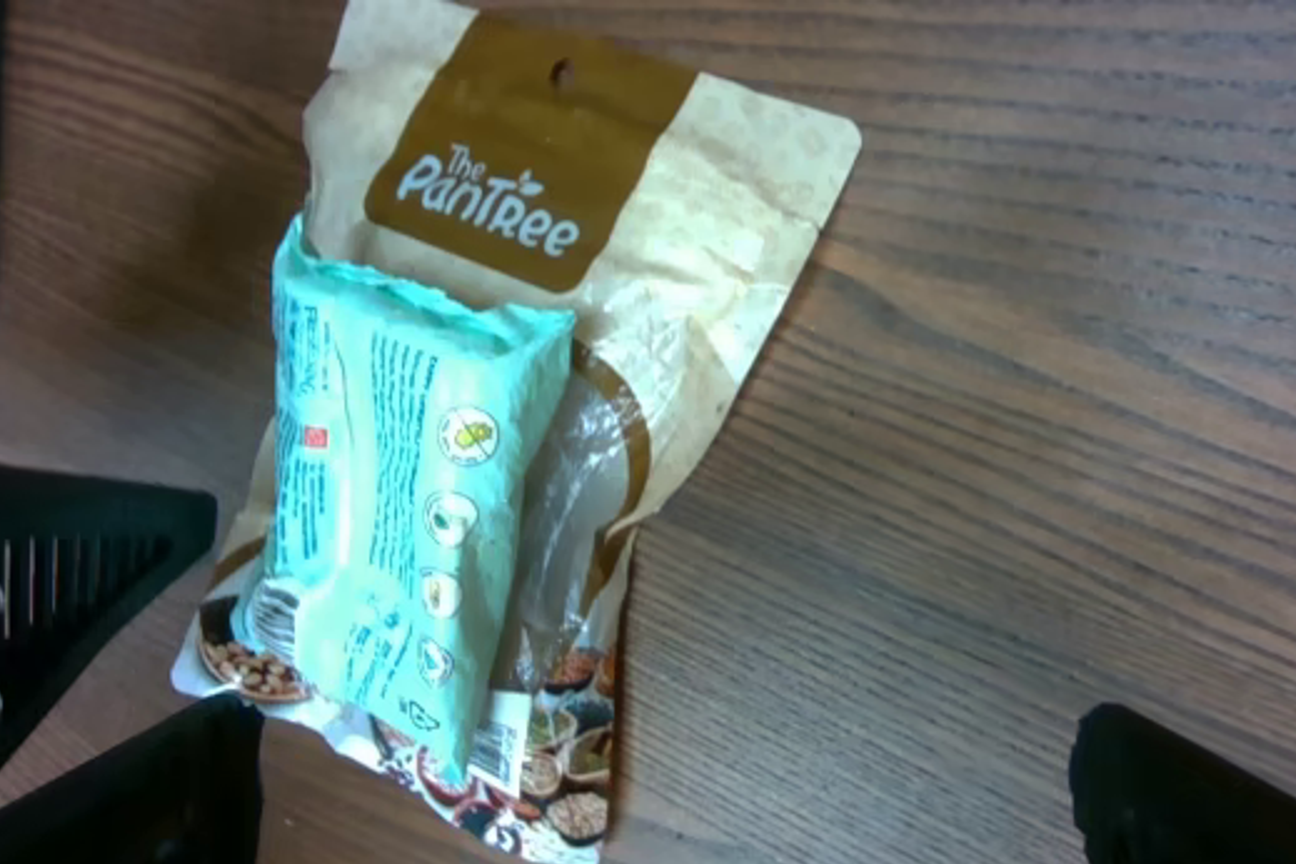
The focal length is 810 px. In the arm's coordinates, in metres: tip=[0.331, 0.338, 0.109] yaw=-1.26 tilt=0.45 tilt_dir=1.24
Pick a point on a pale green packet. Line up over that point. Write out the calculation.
Pale green packet: at (420, 378)
Going straight down, the gripper lands at: (858, 517)
Error right in the image ≈ -0.081 m
Error up in the image ≈ 0.036 m
Image right, in the arm's axes = (cos(yaw), sin(yaw)) = (cos(-1.26), sin(-1.26)) = (0.306, -0.952)
Image up, in the arm's axes = (-sin(yaw), cos(yaw)) = (0.952, 0.306)
Move = error right × image right + error up × image up = -0.081 × (0.306, -0.952) + 0.036 × (0.952, 0.306) = (0.009, 0.088) m
New position = tip + move = (0.331, 0.338) + (0.009, 0.088) = (0.340, 0.426) m
Length of the move = √(0.009² + 0.088²) = 0.088 m
Lined up already (within 0.02 m)? 0.088 ≥ 0.02, so no
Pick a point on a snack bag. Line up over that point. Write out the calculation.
Snack bag: at (553, 173)
Going straight down, the gripper lands at: (858, 517)
Error right in the image ≈ -0.075 m
Error up in the image ≈ 0.084 m
Image right, in the arm's axes = (cos(yaw), sin(yaw)) = (cos(-1.26), sin(-1.26)) = (0.306, -0.952)
Image up, in the arm's axes = (-sin(yaw), cos(yaw)) = (0.952, 0.306)
Move = error right × image right + error up × image up = -0.075 × (0.306, -0.952) + 0.084 × (0.952, 0.306) = (0.057, 0.097) m
New position = tip + move = (0.331, 0.338) + (0.057, 0.097) = (0.388, 0.435) m
Length of the move = √(0.057² + 0.097²) = 0.113 m
Lined up already (within 0.02 m)? 0.113 ≥ 0.02, so no
